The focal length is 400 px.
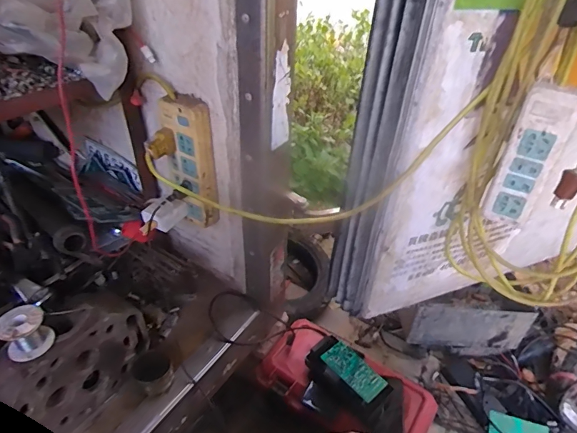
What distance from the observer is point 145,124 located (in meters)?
0.728

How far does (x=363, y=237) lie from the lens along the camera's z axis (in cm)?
69.0

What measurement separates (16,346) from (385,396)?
0.622 meters

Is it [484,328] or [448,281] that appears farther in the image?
[484,328]

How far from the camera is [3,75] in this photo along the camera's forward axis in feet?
1.847

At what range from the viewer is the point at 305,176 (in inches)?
39.83

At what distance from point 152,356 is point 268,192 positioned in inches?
13.94

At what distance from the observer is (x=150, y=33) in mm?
615

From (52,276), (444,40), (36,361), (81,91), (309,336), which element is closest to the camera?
(444,40)

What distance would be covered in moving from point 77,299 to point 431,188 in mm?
589

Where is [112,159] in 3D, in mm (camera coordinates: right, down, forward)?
(-374, -121, 876)

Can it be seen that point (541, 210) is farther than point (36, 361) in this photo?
Yes

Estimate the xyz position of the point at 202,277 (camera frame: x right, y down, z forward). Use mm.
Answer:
(-182, 130, 867)

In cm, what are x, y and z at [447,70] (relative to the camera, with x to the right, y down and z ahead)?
(19.7, -18.1, 49.1)

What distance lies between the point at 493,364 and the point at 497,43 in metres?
0.886

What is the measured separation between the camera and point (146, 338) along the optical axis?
27.93 inches

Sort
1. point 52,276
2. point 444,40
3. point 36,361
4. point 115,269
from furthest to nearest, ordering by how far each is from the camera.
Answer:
point 115,269 > point 52,276 > point 36,361 > point 444,40

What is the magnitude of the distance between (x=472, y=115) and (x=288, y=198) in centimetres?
31.3

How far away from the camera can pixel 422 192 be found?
24.24 inches

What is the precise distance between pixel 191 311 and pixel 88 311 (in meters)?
0.238

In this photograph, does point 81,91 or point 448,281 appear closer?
point 81,91

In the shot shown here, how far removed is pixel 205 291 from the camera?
86.2 centimetres

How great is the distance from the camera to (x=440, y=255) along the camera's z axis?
737 millimetres
